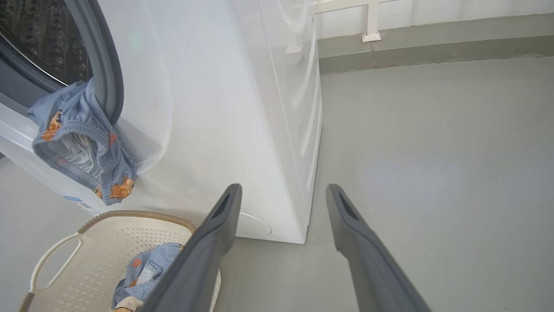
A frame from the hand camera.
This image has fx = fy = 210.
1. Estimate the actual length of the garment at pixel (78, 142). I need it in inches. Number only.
6.5
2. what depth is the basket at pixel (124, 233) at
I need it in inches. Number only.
17.0
